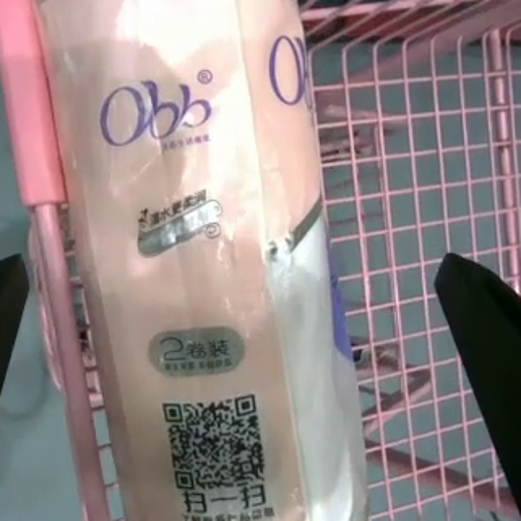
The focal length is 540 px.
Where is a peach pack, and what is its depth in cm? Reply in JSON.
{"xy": [206, 325], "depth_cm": 14.7}
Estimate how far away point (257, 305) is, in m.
0.147
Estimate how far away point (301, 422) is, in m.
0.153
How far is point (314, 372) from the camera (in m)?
0.155
